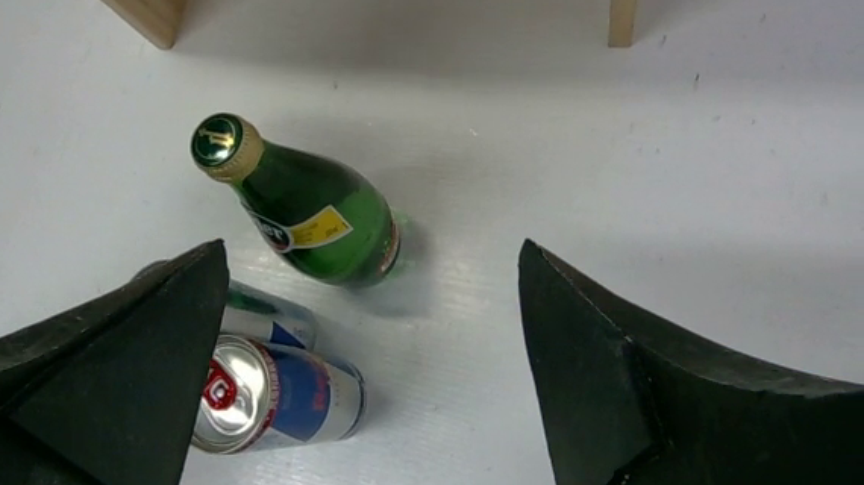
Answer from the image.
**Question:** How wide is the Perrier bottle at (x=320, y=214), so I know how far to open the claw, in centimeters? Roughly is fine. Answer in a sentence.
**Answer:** The Perrier bottle at (x=320, y=214) is roughly 5 cm across.

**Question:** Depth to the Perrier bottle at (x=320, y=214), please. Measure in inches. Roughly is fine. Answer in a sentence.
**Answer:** The Perrier bottle at (x=320, y=214) appears at a camera distance of 12 in.

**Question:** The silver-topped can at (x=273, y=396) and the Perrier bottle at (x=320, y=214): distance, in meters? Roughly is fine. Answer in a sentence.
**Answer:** Between the silver-topped can at (x=273, y=396) and the Perrier bottle at (x=320, y=214), the distance is 0.09 m.

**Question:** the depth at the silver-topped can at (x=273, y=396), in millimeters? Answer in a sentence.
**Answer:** Looking through the camera, the silver-topped can at (x=273, y=396) is about 265 mm away.

